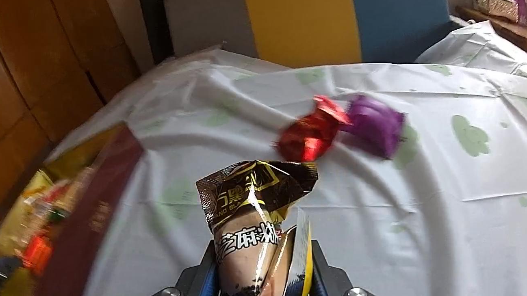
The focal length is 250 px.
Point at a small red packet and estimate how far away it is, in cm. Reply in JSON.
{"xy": [310, 135], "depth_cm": 21.0}
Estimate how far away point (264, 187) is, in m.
0.11
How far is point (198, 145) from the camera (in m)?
0.28
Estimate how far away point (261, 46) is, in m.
0.82
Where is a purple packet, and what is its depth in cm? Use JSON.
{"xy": [378, 124], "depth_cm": 20.0}
